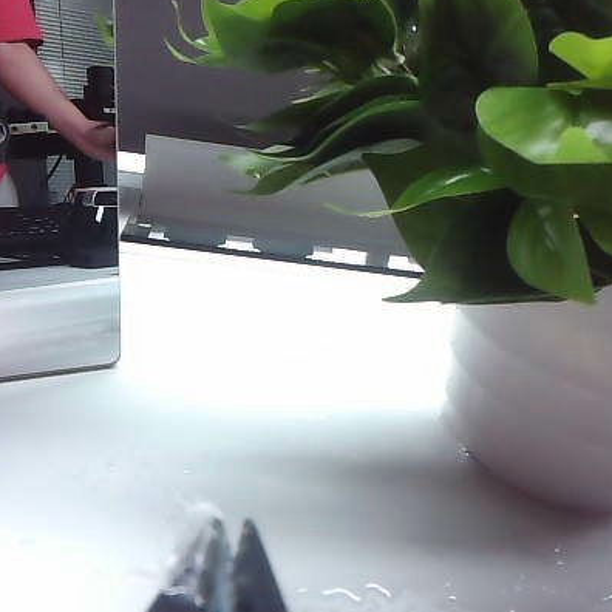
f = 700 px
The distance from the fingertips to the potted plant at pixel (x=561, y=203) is 160mm.
